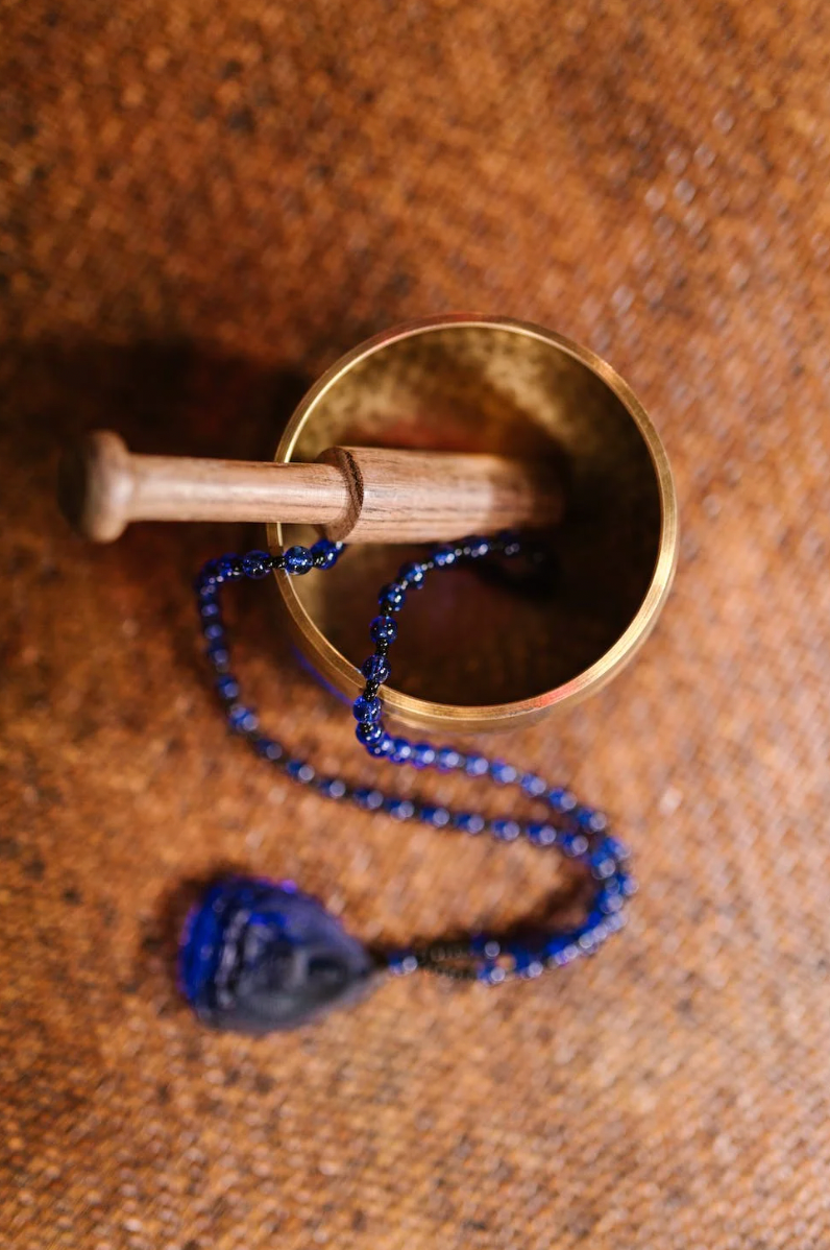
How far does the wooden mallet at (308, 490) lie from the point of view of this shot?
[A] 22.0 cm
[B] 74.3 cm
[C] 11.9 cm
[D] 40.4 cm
D

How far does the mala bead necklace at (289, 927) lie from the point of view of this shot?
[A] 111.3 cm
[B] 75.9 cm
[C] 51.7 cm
C

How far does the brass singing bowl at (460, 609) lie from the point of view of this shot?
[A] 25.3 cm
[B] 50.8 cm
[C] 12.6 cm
B

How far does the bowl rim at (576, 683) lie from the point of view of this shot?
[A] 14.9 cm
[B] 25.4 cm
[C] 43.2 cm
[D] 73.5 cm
C

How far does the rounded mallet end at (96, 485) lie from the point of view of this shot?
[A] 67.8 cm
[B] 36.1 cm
B

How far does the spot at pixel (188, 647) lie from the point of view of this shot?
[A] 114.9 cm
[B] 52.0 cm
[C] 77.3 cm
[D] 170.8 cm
B

